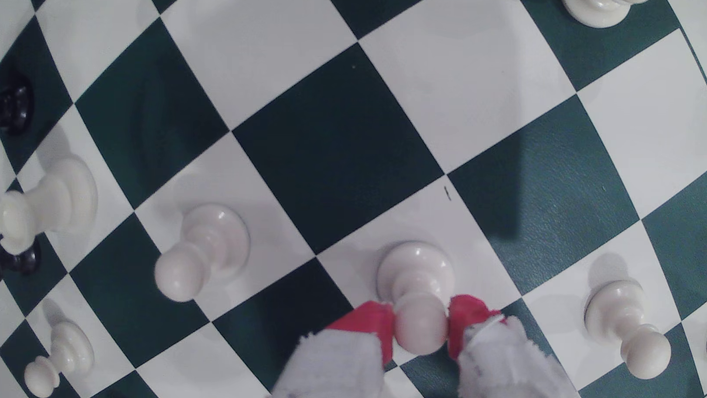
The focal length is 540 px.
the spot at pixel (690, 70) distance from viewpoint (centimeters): 10.8
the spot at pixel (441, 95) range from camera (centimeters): 11.7
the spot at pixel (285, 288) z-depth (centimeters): 13.1
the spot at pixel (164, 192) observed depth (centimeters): 12.9
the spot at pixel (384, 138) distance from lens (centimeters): 12.0
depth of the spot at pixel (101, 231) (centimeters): 13.4
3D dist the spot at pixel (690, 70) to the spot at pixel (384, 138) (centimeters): 8.0
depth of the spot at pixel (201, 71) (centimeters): 12.1
